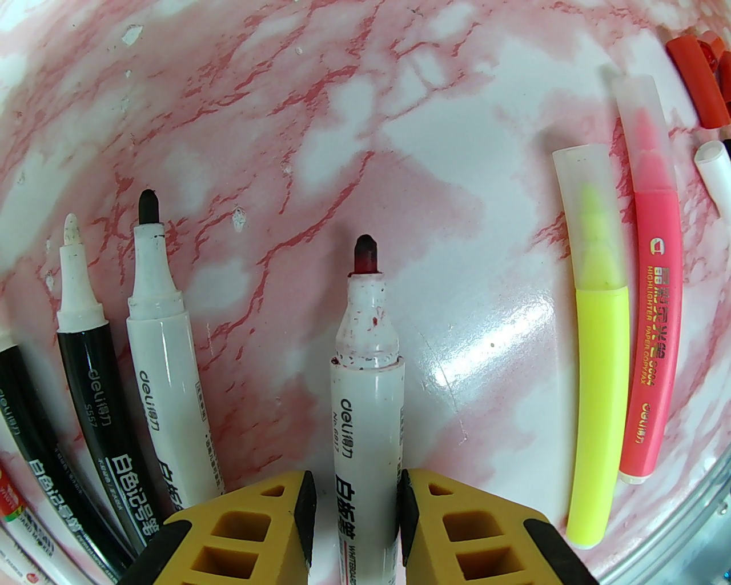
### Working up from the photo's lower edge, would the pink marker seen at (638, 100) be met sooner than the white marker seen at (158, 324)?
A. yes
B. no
B

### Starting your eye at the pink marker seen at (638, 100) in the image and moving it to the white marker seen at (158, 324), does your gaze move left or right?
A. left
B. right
A

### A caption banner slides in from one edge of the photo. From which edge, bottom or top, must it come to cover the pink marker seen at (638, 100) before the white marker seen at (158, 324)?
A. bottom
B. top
B

